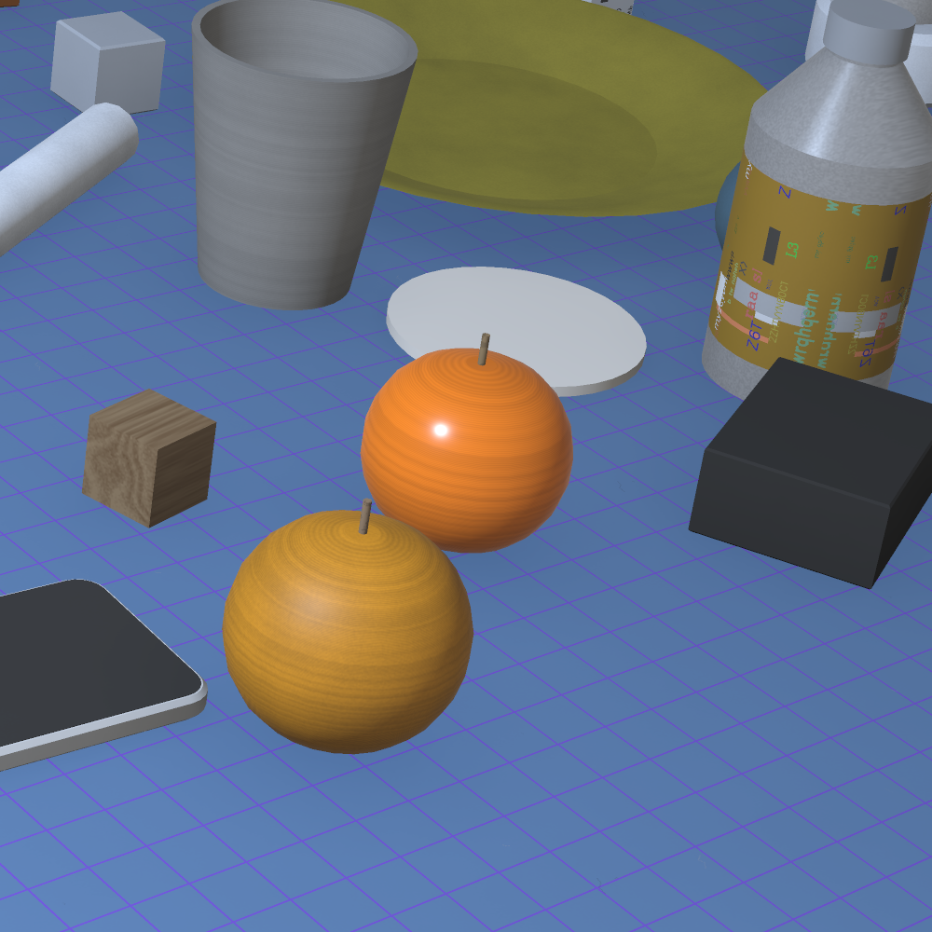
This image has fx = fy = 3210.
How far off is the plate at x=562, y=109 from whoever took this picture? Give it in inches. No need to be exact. 53 inches.
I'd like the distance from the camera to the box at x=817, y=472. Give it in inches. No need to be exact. 41 inches.
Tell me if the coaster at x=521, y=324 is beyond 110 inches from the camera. No.
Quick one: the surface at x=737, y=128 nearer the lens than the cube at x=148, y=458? No.
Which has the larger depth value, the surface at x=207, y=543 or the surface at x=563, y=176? The surface at x=563, y=176.
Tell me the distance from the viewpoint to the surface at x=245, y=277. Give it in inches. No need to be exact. 45 inches.
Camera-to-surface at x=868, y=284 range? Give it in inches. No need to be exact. 44 inches.
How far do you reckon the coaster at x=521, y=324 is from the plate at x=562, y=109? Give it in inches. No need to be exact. 8 inches.
